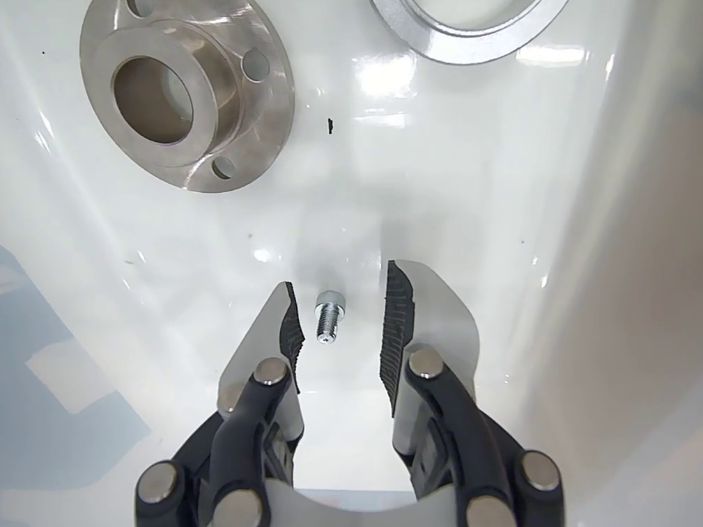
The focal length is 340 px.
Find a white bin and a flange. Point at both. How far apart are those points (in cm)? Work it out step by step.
White bin: pixel (635, 284), depth ≈ 9.9 cm
Flange: pixel (244, 130), depth ≈ 9.1 cm
Difference across the image ≈ 12.4 cm
Depth difference = 9.9 − 9.1 = 0.8 cm
Straight-line distance = √(difference across the image² + depth difference²) = √(12.4² + 0.8²) = 12.4 cm
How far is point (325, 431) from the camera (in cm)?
21.7
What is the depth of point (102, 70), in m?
0.071
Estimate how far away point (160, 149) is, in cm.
8.2
